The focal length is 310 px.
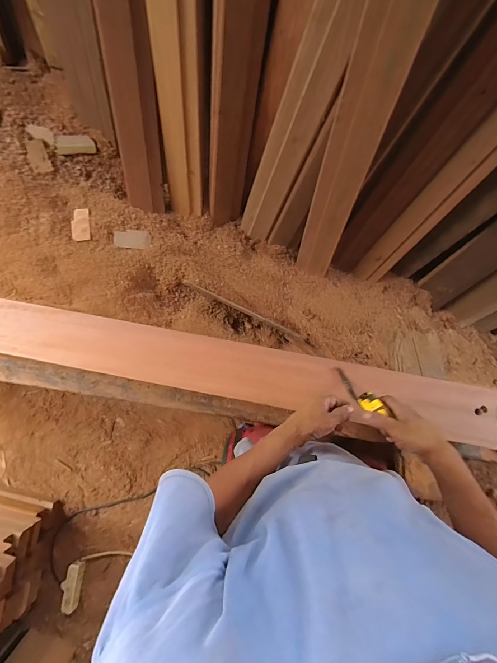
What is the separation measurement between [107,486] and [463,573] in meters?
1.348

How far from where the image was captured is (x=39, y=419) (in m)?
1.347

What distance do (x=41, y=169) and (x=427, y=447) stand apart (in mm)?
1165

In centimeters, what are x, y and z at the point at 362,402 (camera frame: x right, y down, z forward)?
(21.9, 13.6, 60.2)

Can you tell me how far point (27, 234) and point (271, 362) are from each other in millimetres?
759

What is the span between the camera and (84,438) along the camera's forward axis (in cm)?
133.8

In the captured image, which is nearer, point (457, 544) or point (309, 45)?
point (457, 544)

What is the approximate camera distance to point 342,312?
1061 mm

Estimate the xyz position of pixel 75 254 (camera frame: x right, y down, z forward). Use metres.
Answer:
(-0.486, -0.216, 0.884)

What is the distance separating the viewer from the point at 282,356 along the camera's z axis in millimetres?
726

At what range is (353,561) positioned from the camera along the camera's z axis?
243mm

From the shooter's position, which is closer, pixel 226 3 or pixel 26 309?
pixel 226 3

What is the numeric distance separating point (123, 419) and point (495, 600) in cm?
135.1

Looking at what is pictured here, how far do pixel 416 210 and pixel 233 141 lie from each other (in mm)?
519

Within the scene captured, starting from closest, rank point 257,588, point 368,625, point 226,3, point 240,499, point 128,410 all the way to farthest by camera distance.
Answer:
point 368,625
point 257,588
point 240,499
point 226,3
point 128,410

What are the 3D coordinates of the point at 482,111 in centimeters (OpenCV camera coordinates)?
(45.5, -42.9, 61.2)

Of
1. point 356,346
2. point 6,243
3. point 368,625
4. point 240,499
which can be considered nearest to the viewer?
point 368,625

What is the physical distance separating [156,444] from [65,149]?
110.8 centimetres

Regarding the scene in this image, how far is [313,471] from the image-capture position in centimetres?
44.0

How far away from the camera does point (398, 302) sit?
114.9cm

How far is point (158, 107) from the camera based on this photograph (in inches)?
29.94

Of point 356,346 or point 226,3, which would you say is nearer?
point 226,3

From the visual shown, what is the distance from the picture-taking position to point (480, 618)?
0.220 m
